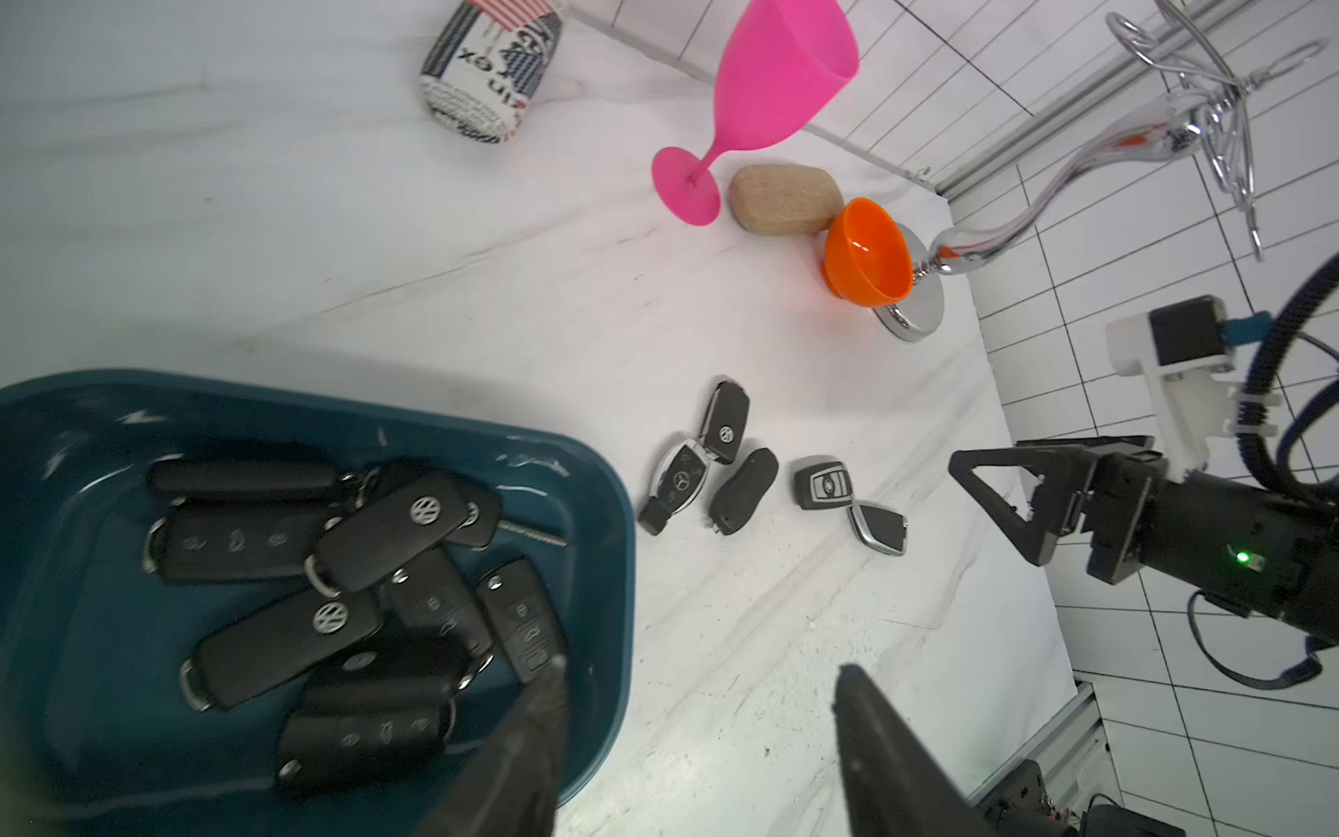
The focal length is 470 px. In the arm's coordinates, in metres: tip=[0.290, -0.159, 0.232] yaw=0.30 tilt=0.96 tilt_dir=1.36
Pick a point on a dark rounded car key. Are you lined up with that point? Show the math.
Dark rounded car key: at (216, 542)
Going straight down, the gripper lands at: (480, 626)
Offset right in the image: about -0.111 m
Offset up in the image: about 0.035 m
Image right, in the arm's axes = (cos(yaw), sin(yaw)) = (cos(0.30), sin(0.30)) = (0.955, 0.296)
Image up, in the arm's axes = (-sin(yaw), cos(yaw)) = (-0.296, 0.955)
Move = offset right * image right + offset up * image up = -0.111 * (0.955, 0.296) + 0.035 * (-0.296, 0.955) = (-0.116, 0.001) m
New position = tip + move = (0.290, -0.159) + (-0.116, 0.001) = (0.174, -0.158) m
Length of the move = sqrt((-0.116)^2 + 0.001^2) = 0.116 m
Lined up (within 0.02 m)? 0.116 >= 0.02, so no
